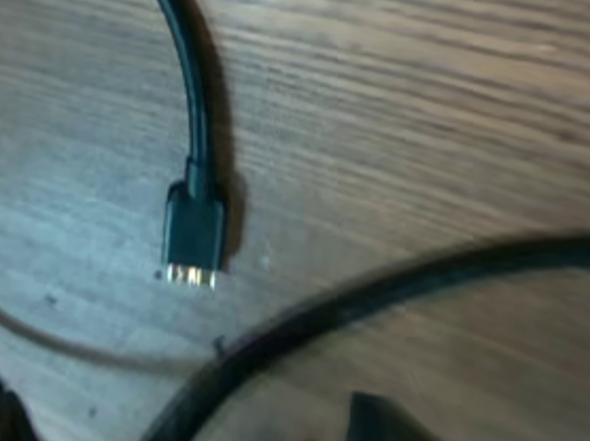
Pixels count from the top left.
How wide does the hand have to open to take the small plug at 194,210?
Answer:
To grasp the small plug at 194,210, the gripper must open about 1.5 centimetres.
How far is the small plug at 194,210 from me, looking through this camera?
Answer:
Measured from the camera, the small plug at 194,210 is 16.5 centimetres away.
